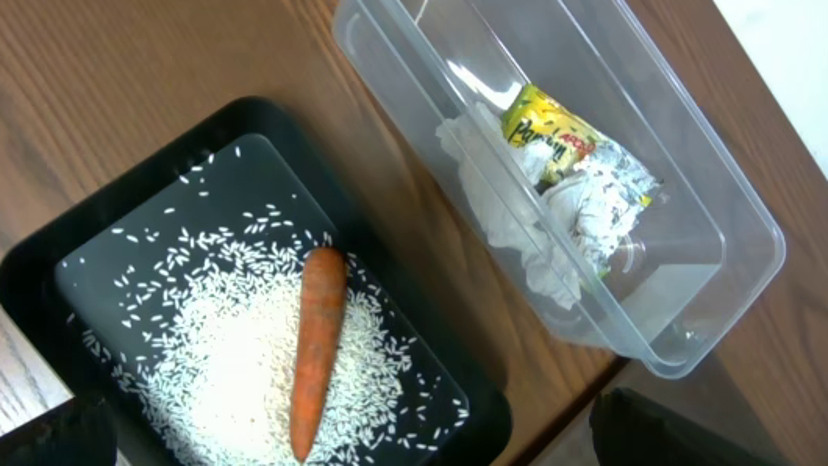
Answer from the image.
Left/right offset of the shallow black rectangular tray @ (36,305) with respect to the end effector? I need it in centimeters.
Left by 17.9 cm
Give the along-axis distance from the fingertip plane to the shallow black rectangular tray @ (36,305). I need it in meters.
0.171 m
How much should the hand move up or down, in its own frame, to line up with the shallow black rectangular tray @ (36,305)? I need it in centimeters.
Down by 8.9 cm
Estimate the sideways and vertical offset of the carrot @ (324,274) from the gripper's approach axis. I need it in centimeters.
Left by 1.5 cm / down by 8.4 cm
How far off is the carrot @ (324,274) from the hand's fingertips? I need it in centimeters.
21.7 cm
